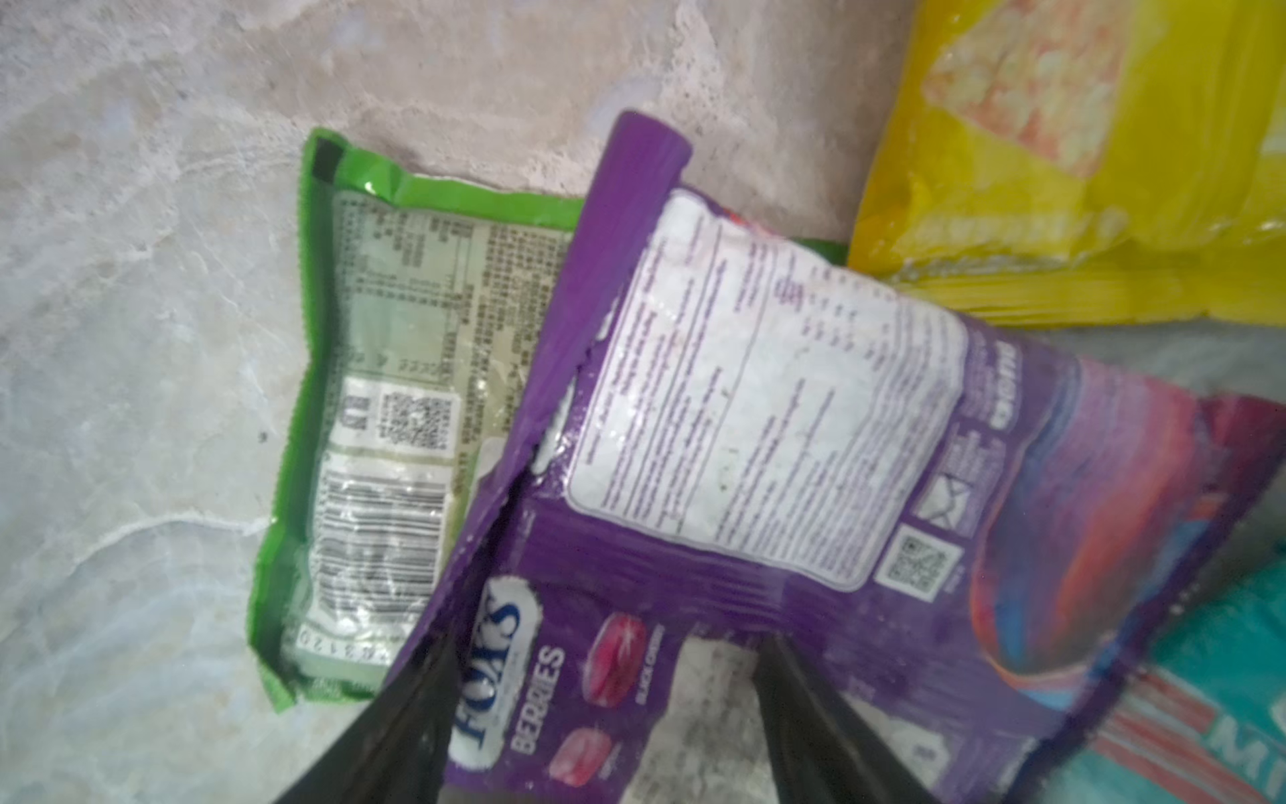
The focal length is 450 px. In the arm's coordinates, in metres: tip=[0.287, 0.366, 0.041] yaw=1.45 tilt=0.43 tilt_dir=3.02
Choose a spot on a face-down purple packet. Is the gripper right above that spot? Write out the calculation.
Face-down purple packet: at (819, 461)
Spot straight below the gripper: (604, 659)
Offset right in the picture: about 0.038 m
Offset up in the picture: about 0.040 m
Picture right, in the arm's axes = (cos(yaw), sin(yaw)) = (cos(1.45), sin(1.45)) = (0.121, 0.993)
Picture up, in the arm's axes = (-sin(yaw), cos(yaw)) = (-0.993, 0.121)
Move = offset right * picture right + offset up * picture up = 0.038 * (0.121, 0.993) + 0.040 * (-0.993, 0.121) = (-0.035, 0.043) m
Goal = tip + move = (0.287, 0.366) + (-0.035, 0.043) = (0.252, 0.409) m
Length of the move = sqrt((-0.035)^2 + 0.043^2) = 0.055 m
Lined up (within 0.02 m)? 0.055 >= 0.02, so no
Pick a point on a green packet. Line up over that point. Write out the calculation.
Green packet: at (431, 260)
Spot straight below the gripper: (604, 659)
Offset right in the picture: about -0.038 m
Offset up in the picture: about 0.079 m
Picture right, in the arm's axes = (cos(yaw), sin(yaw)) = (cos(1.45), sin(1.45)) = (0.121, 0.993)
Picture up, in the arm's axes = (-sin(yaw), cos(yaw)) = (-0.993, 0.121)
Move = offset right * picture right + offset up * picture up = -0.038 * (0.121, 0.993) + 0.079 * (-0.993, 0.121) = (-0.083, -0.028) m
Goal = tip + move = (0.287, 0.366) + (-0.083, -0.028) = (0.204, 0.338) m
Length of the move = sqrt((-0.083)^2 + (-0.028)^2) = 0.088 m
Lined up to begin with (within 0.02 m)? 0.088 >= 0.02, so no
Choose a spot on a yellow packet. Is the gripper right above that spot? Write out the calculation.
Yellow packet: at (1078, 182)
Spot straight below the gripper: (604, 659)
Offset right in the picture: about 0.100 m
Offset up in the picture: about 0.093 m
Picture right, in the arm's axes = (cos(yaw), sin(yaw)) = (cos(1.45), sin(1.45)) = (0.121, 0.993)
Picture up, in the arm's axes = (-sin(yaw), cos(yaw)) = (-0.993, 0.121)
Move = offset right * picture right + offset up * picture up = 0.100 * (0.121, 0.993) + 0.093 * (-0.993, 0.121) = (-0.080, 0.111) m
Goal = tip + move = (0.287, 0.366) + (-0.080, 0.111) = (0.207, 0.477) m
Length of the move = sqrt((-0.080)^2 + 0.111^2) = 0.137 m
Lined up (within 0.02 m)? 0.137 >= 0.02, so no
